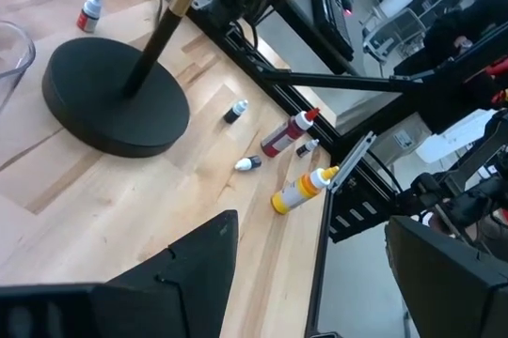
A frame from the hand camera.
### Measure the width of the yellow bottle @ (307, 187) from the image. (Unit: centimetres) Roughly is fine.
Roughly 3 cm.

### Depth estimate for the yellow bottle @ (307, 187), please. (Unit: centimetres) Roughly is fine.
Roughly 43 cm.

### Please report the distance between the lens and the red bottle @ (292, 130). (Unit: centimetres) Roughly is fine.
Roughly 48 cm.

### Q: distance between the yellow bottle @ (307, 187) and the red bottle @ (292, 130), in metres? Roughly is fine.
Roughly 0.10 m.

